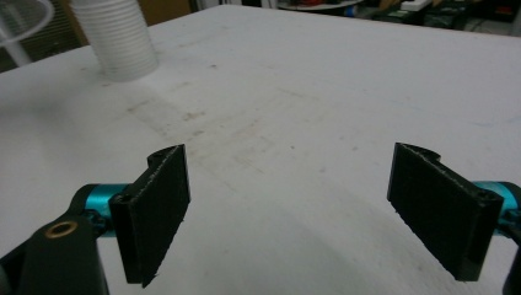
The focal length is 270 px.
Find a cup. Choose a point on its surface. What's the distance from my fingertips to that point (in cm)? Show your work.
Where the fingertips would meet: at (281, 162), depth ≈ 11.2 cm
Cup: at (123, 37), depth ≈ 31.1 cm
Forward = object depth − fingertip depth = 31.1 − 11.2 = 19.9 cm
Right of the fingertips ≈ -16.9 cm
Down from the fingertips ≈ -13.5 cm
Total distance = √(forward² + right² + down²) = √(19.9² + (-16.9)² + (-13.5)²) = 29.4 cm
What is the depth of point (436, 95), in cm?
23.1
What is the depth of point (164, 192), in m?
0.081
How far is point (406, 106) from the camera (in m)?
0.224
